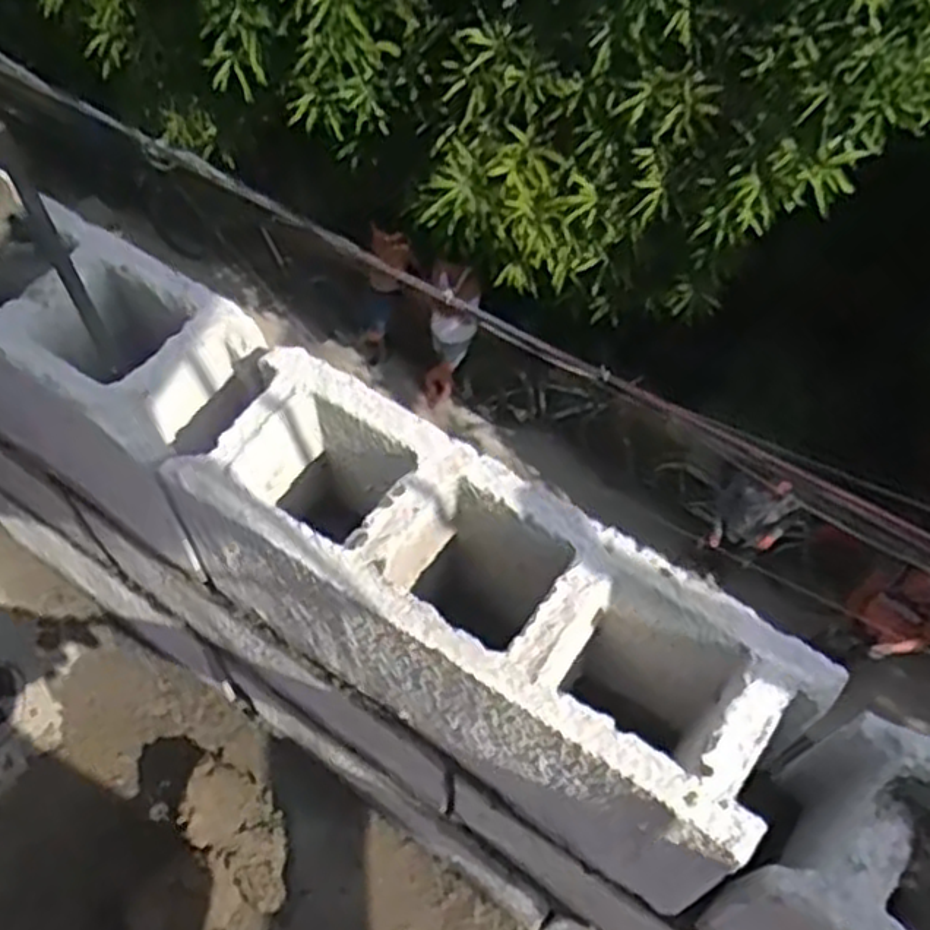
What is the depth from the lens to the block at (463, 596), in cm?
62.3
